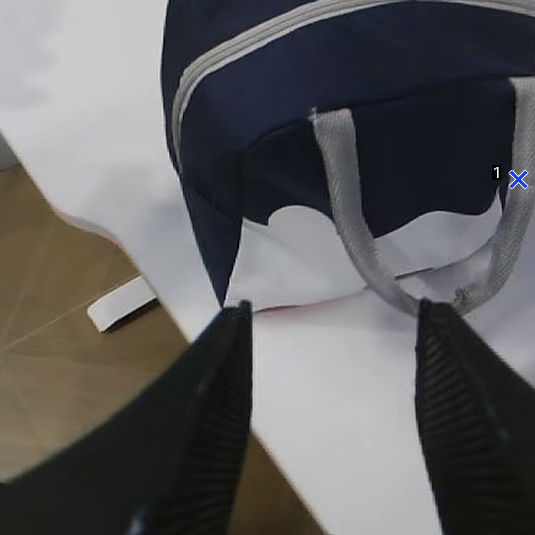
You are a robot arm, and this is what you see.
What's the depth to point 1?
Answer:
12.5 in
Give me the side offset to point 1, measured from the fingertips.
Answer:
right by 4.0 in
